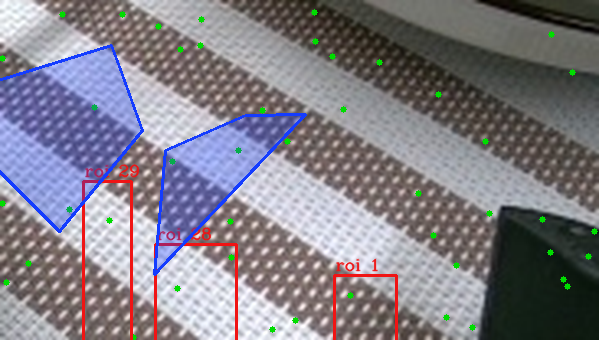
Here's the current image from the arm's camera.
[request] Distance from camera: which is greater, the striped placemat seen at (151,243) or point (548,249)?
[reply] the striped placemat seen at (151,243)
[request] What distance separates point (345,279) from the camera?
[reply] approx. 0.11m
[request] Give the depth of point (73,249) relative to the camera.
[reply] approx. 0.10m
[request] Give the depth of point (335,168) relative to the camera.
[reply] approx. 0.12m
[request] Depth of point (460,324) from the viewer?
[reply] approx. 0.11m
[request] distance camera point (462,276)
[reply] approx. 0.11m
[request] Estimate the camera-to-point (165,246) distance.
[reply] approx. 0.11m
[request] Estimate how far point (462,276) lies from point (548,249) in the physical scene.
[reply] approx. 0.03m
